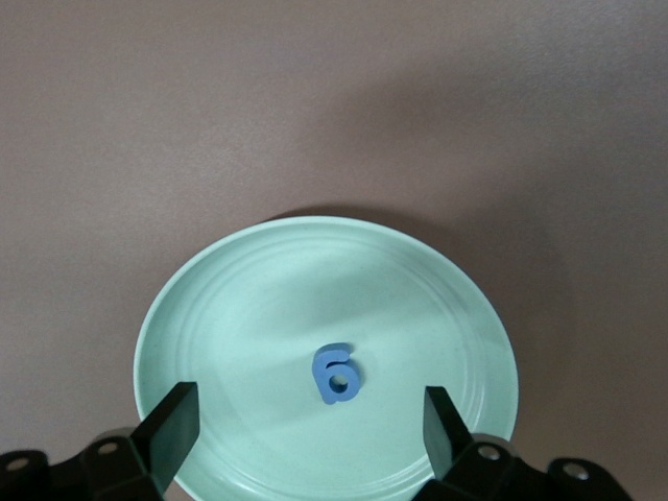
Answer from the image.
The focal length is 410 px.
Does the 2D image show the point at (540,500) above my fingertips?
Nope.
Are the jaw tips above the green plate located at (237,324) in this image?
Nope.
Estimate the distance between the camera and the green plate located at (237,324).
Around 22.5cm.
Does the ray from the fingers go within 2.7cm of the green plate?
Nope.
